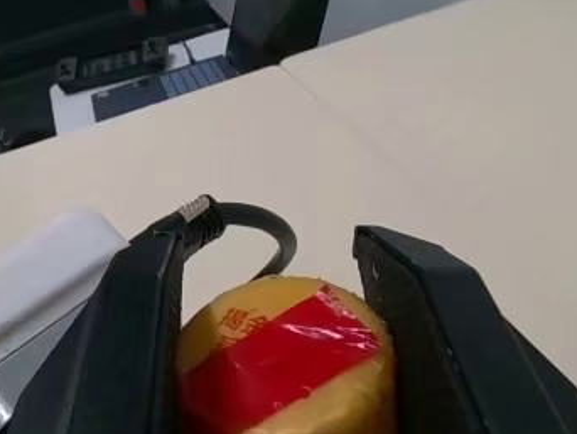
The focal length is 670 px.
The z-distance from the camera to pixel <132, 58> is 1.05 m.
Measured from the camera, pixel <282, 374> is 0.08 m away.
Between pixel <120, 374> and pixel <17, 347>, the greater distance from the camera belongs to pixel <17, 347>.
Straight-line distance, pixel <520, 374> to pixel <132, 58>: 1.06 m.
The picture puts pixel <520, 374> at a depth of 0.07 m.
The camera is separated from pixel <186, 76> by 1.01 m.
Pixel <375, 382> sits 0.08 m from the camera.
